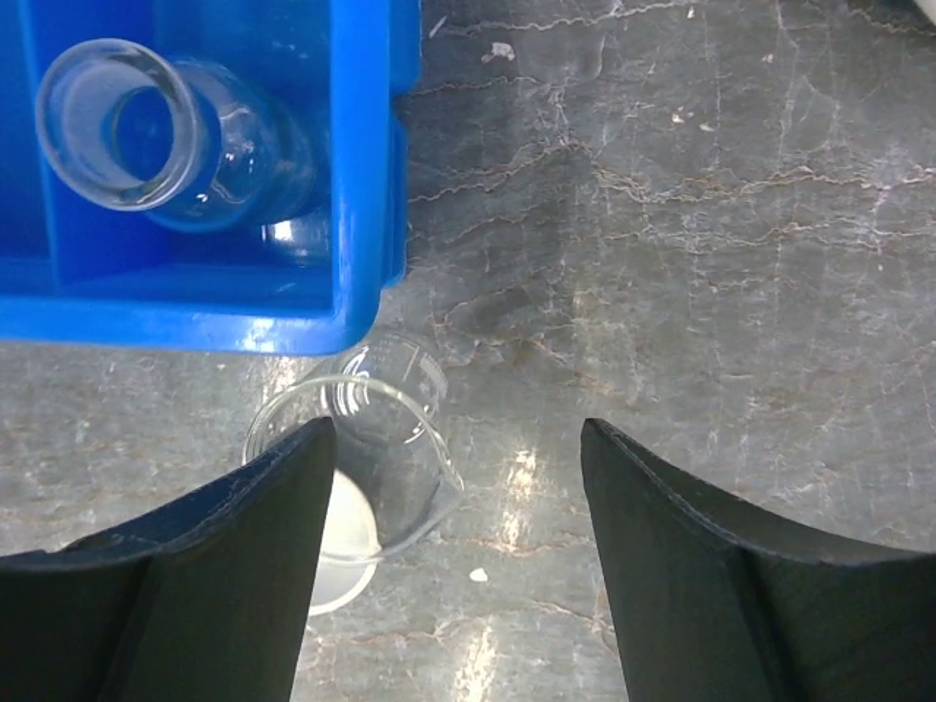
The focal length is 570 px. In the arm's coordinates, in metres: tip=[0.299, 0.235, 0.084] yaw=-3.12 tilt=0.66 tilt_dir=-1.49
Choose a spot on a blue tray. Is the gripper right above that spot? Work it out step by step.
Blue tray: pixel (92, 274)
Going straight down, the gripper lands at: (467, 367)
Error right in the picture ≈ -0.105 m
Error up in the picture ≈ 0.040 m
Picture right, in the arm's axes = (cos(yaw), sin(yaw)) = (cos(-3.12), sin(-3.12)) = (-1.000, -0.022)
Picture up, in the arm's axes = (-sin(yaw), cos(yaw)) = (0.022, -1.000)
Move = error right × picture right + error up × picture up = -0.105 × (-1.000, -0.022) + 0.040 × (0.022, -1.000) = (0.106, -0.038) m
Target = tip + move = (0.299, 0.235) + (0.106, -0.038) = (0.405, 0.197) m
Distance to move = √(0.106² + (-0.038)²) = 0.113 m
Lined up (within 0.02 m)? 0.113 ≥ 0.02, so no
